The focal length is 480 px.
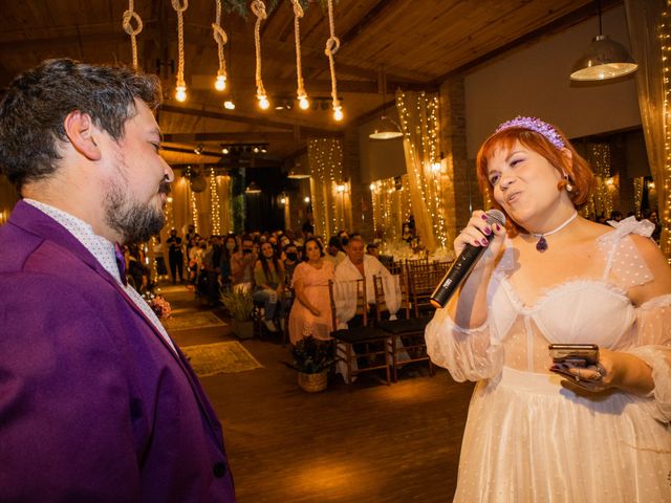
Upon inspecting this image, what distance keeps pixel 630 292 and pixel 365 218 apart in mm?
11927

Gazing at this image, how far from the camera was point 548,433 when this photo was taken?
1.42m

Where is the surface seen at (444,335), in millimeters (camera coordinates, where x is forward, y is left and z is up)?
(1548, -347, -270)

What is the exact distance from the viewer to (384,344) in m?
5.25

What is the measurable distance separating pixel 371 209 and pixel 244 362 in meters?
8.04

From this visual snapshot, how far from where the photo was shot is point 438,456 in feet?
10.7

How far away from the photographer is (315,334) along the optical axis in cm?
547

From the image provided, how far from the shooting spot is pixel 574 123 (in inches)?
280

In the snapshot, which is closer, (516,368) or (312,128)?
(516,368)

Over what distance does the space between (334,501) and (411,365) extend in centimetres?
280

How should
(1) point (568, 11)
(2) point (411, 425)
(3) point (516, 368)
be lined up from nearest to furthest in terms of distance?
1. (3) point (516, 368)
2. (2) point (411, 425)
3. (1) point (568, 11)

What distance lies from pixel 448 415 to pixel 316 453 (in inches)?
46.2

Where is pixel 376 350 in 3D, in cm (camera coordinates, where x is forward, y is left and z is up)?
(582, -50, -119)

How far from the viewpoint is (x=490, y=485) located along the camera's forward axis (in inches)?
57.7

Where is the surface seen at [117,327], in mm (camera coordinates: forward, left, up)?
(802, 361, -126)

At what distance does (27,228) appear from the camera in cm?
84

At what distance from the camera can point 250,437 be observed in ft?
12.4

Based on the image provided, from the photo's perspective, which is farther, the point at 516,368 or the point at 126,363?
the point at 516,368

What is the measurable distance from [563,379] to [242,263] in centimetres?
753

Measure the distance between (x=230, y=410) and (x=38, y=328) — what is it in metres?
3.93

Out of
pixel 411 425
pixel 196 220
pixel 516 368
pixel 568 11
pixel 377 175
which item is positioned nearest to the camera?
pixel 516 368

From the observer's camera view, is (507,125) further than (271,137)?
No

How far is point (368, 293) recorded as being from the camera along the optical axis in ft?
18.6
